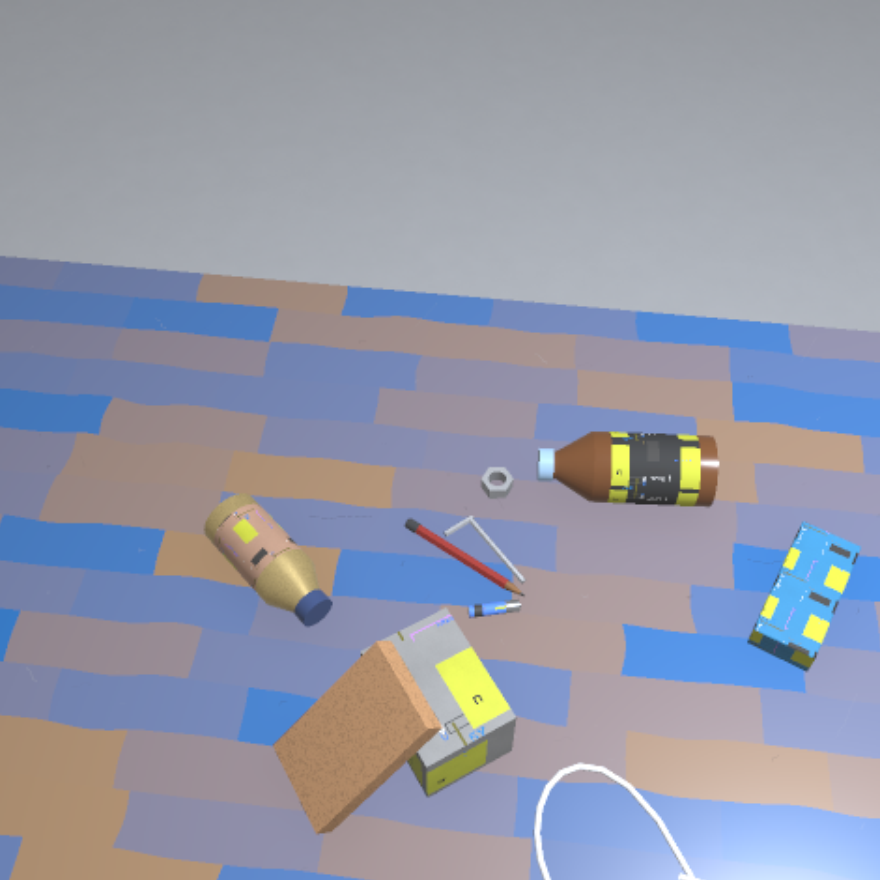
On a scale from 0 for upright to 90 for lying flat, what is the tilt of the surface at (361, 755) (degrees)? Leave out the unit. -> 48
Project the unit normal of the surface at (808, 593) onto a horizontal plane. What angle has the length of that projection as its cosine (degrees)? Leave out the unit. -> 90
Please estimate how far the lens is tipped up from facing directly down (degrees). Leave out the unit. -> 37
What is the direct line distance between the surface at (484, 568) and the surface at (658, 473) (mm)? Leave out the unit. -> 174
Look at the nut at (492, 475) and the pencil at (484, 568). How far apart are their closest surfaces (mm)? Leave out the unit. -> 63
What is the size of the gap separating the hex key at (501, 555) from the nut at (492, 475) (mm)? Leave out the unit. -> 27
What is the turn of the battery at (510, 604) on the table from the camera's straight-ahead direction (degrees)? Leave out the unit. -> 82
